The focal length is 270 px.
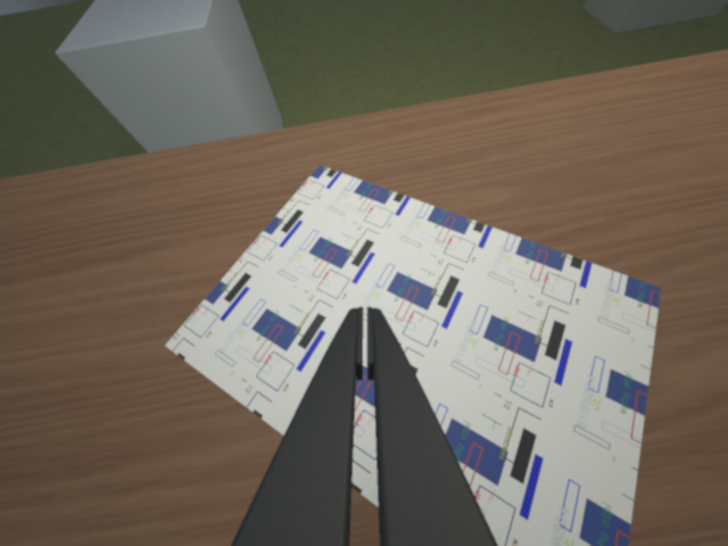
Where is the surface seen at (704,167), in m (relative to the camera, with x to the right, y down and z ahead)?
(0.298, -0.092, 0.235)

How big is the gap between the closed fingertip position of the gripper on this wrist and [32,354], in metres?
0.29

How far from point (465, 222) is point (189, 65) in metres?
1.13

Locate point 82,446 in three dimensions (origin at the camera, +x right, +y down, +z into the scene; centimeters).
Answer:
(-18.5, 11.4, 17.6)

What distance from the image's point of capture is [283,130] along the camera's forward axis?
12.17 inches

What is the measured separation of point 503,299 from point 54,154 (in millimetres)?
2739

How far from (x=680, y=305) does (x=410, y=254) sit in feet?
0.61

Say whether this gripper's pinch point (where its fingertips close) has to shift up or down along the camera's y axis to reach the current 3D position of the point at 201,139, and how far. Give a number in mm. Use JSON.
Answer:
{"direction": "up", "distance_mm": 566}

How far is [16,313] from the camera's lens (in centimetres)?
22.7

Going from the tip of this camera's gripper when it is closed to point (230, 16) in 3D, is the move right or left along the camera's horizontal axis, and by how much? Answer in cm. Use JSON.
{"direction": "left", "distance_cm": 52.4}

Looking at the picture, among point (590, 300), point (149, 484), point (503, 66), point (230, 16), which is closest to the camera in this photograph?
point (149, 484)

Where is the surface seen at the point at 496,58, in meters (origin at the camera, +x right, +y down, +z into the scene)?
(0.894, -1.446, 1.811)

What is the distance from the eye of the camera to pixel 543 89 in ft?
0.99

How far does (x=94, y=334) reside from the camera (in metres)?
0.21

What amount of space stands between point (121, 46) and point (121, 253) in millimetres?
1026

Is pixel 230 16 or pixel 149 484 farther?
pixel 230 16

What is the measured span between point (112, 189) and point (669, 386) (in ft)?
1.64

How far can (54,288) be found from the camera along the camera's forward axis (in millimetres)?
236

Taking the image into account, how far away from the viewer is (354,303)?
20.5cm

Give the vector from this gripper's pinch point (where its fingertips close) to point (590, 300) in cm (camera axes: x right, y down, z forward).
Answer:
(16.1, 0.7, 10.5)

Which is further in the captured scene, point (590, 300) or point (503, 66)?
point (503, 66)

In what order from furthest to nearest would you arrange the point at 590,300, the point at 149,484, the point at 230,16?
the point at 230,16
the point at 590,300
the point at 149,484

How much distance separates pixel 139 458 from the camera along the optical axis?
0.558ft

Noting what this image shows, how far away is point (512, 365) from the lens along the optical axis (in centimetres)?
17.6

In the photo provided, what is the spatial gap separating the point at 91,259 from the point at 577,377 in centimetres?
40.0

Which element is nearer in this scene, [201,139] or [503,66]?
[201,139]

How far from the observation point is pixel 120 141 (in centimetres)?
174.6
